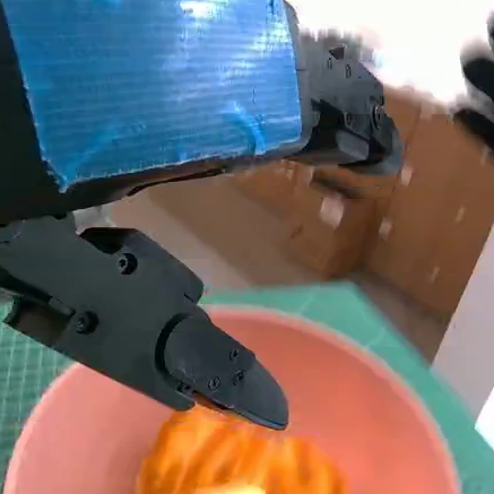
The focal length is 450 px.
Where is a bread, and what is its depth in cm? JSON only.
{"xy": [228, 461], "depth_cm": 22.3}
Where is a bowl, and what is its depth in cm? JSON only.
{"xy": [392, 405], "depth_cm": 25.8}
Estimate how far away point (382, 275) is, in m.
1.844
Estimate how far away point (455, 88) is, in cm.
171.4
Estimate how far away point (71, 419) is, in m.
0.201
